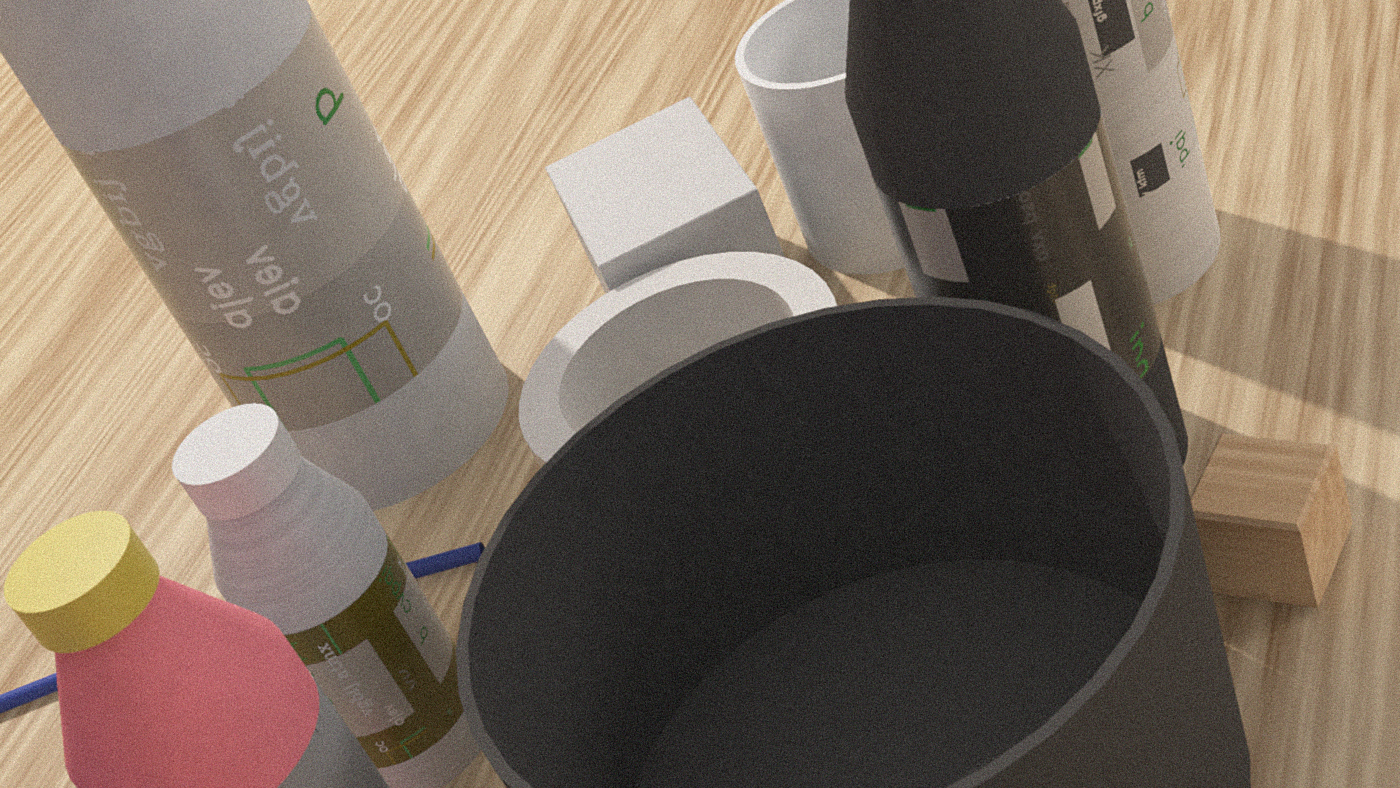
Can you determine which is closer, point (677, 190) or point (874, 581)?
point (874, 581)

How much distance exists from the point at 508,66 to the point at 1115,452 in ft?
1.58

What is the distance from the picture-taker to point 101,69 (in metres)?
0.57

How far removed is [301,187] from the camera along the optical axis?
0.61 metres

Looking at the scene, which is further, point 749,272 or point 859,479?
point 749,272

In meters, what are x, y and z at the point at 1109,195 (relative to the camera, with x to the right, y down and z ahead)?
(0.103, -0.050, 0.502)

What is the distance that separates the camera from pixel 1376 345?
1.865 ft

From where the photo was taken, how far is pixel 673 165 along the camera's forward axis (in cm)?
66.7

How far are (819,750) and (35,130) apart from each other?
67.0cm

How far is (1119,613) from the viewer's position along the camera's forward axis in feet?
1.71

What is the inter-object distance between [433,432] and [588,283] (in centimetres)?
10.1

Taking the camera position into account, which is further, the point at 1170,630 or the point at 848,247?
the point at 848,247

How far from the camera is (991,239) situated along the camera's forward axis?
49.2 centimetres

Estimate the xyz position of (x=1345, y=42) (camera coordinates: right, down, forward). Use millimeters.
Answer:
(223, -121, 685)

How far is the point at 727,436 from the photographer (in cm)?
52.7

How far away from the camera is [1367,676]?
1.586 ft

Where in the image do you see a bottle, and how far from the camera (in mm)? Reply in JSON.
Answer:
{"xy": [330, 592], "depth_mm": 519}

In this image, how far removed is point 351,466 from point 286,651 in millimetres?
211
